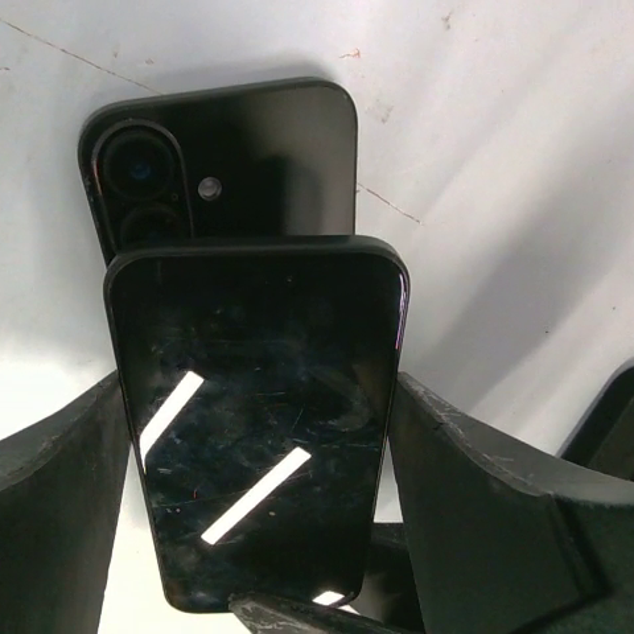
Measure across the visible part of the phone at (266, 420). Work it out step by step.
Real size: about 6.9 cm
Edges: (131, 432), (389, 410)
Size in the image = sqrt((389 - 131)^2 + (432 - 410)^2) = 259 px
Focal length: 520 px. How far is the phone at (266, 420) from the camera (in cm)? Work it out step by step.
Distance = focal length * real size / size in the image = 520 * 6.9 / 259 = 13.9 cm
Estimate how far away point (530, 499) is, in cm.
6.9
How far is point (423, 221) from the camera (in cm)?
16.7
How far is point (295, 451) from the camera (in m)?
0.144
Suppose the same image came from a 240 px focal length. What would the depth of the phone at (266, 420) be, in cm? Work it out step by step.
Distance = focal length * real size / size in the image = 240 * 6.9 / 259 = 6.4 cm
